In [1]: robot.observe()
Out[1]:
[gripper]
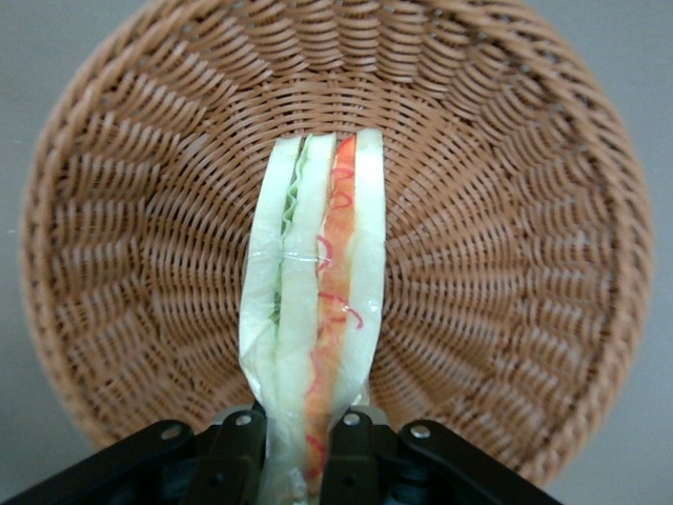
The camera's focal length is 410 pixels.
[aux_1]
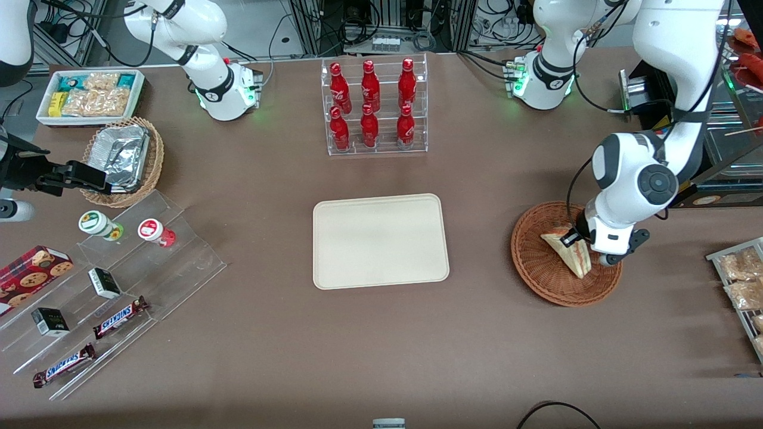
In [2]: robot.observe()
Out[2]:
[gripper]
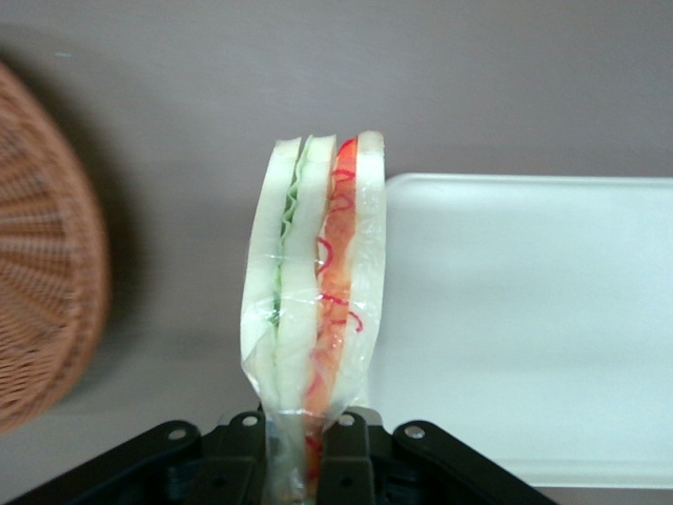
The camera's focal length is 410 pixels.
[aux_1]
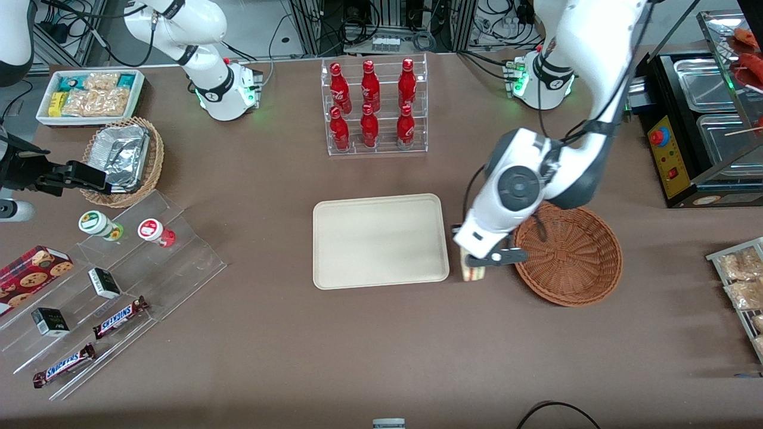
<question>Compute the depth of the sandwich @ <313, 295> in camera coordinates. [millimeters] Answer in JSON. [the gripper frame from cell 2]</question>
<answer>{"result_mm": 127}</answer>
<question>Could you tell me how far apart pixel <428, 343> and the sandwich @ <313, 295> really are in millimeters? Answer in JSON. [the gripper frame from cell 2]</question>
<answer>{"result_mm": 223}</answer>
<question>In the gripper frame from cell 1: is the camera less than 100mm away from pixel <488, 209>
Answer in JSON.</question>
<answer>{"result": false}</answer>
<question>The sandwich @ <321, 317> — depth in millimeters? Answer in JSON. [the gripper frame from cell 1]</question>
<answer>{"result_mm": 135}</answer>
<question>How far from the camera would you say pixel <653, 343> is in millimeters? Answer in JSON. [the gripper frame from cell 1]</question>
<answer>{"result_mm": 251}</answer>
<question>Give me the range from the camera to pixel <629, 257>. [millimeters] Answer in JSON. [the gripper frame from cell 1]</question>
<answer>{"result_mm": 178}</answer>
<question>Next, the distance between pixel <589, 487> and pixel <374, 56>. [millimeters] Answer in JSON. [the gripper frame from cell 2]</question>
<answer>{"result_mm": 407}</answer>
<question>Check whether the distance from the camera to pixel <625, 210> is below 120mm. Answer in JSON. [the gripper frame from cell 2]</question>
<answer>{"result": false}</answer>
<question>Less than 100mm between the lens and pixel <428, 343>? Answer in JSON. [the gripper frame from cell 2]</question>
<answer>{"result": false}</answer>
